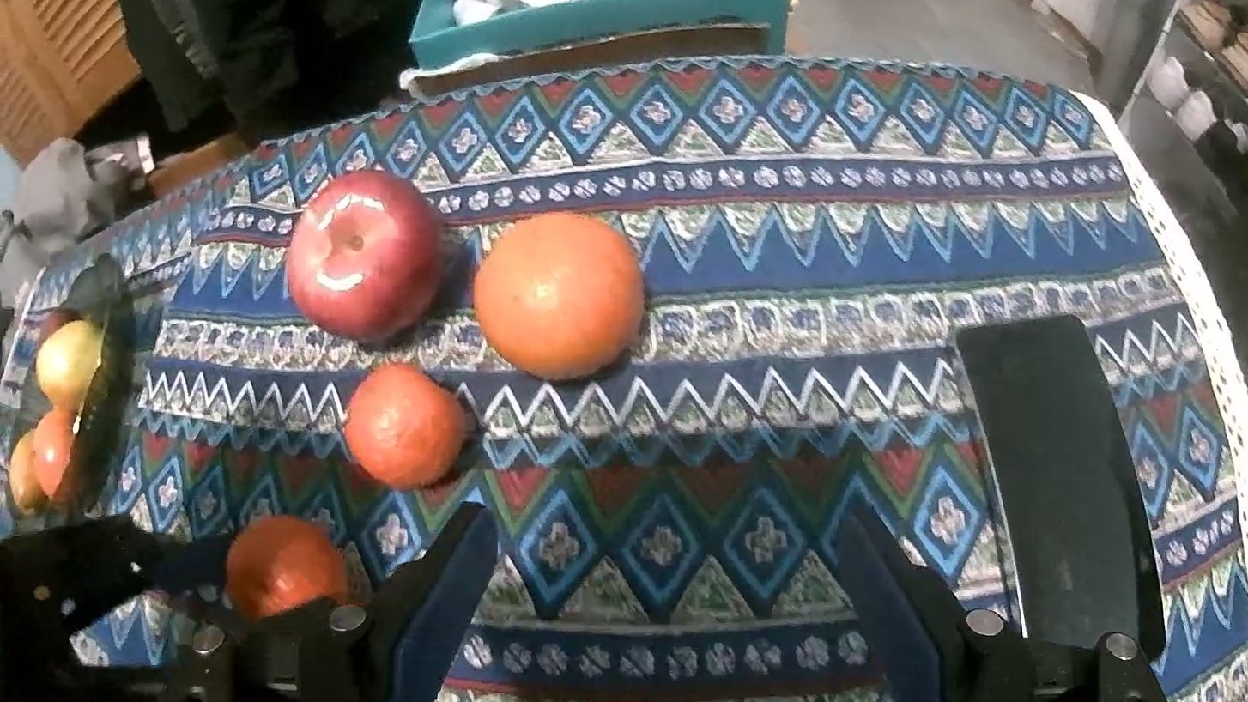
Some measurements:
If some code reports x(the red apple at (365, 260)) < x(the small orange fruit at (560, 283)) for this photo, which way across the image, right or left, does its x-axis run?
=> right
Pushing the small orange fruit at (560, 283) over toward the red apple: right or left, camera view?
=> left
